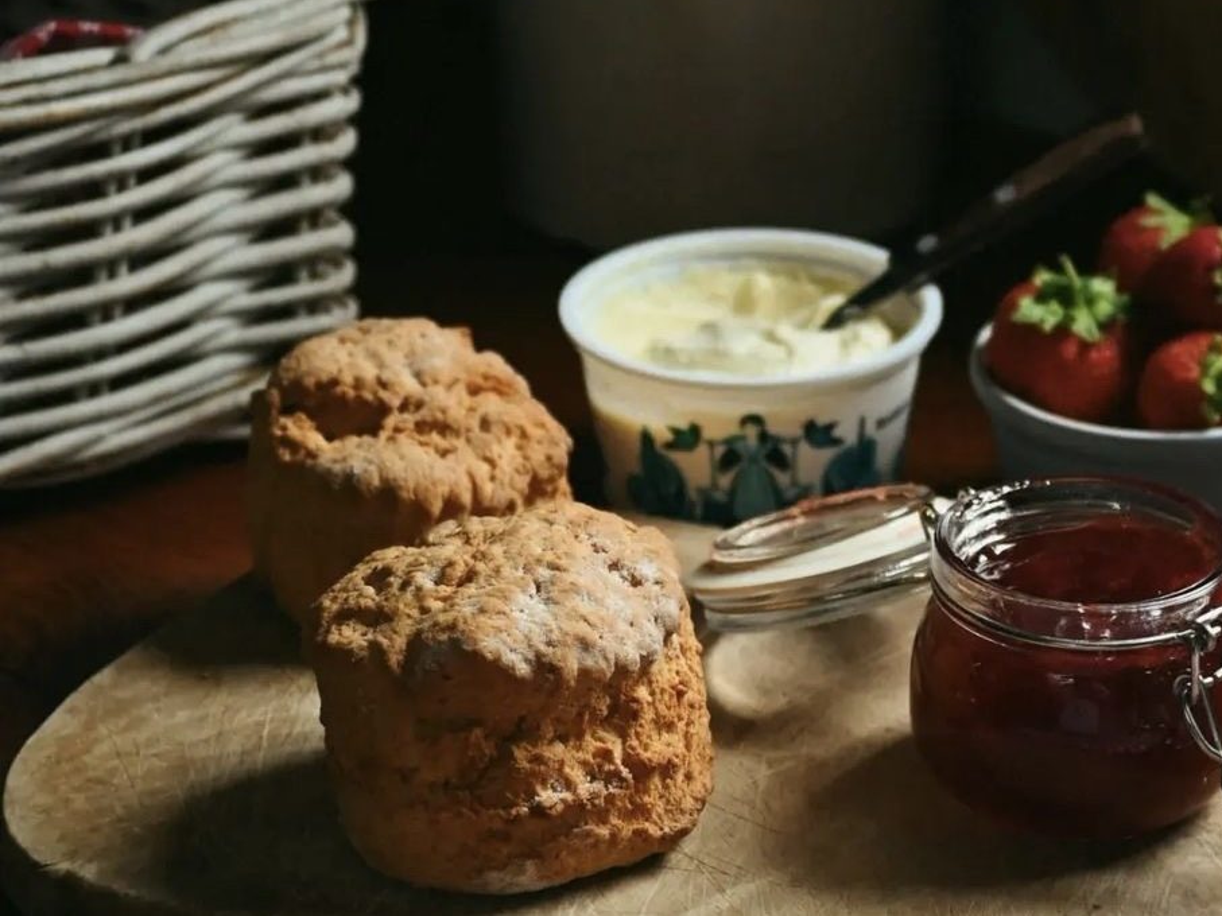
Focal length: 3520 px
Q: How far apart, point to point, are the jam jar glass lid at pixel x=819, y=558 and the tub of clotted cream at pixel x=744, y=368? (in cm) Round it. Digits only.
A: 8
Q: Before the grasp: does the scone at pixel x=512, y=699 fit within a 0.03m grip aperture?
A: no
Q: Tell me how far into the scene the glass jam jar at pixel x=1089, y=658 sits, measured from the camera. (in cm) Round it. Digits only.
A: 63
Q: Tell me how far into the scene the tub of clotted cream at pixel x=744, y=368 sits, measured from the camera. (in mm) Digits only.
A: 763
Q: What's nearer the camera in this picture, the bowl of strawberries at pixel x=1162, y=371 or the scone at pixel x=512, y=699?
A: scone
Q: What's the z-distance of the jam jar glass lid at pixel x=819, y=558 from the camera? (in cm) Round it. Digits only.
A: 69
